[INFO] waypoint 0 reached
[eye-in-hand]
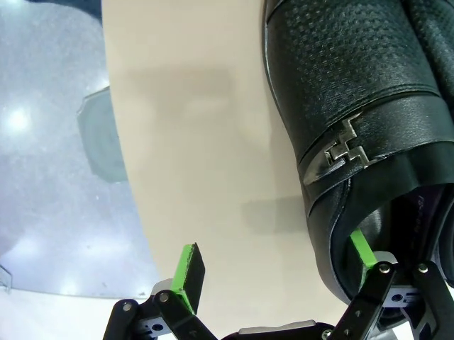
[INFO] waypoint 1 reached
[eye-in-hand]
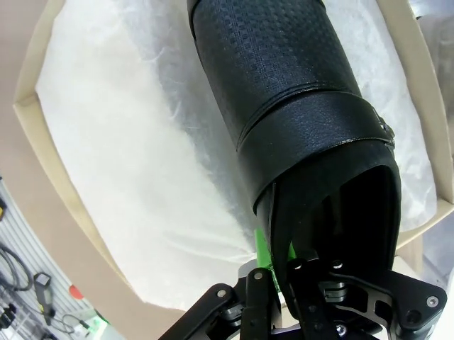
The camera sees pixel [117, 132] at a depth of 207 mm.
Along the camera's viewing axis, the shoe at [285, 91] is 95 mm out.
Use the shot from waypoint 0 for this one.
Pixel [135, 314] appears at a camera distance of 86 mm.
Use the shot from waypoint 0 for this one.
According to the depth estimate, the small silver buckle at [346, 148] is 105 mm from the camera.
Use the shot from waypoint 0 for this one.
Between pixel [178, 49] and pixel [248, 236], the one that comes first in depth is pixel [178, 49].
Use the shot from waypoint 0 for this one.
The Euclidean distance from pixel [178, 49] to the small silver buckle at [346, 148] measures 118 mm.
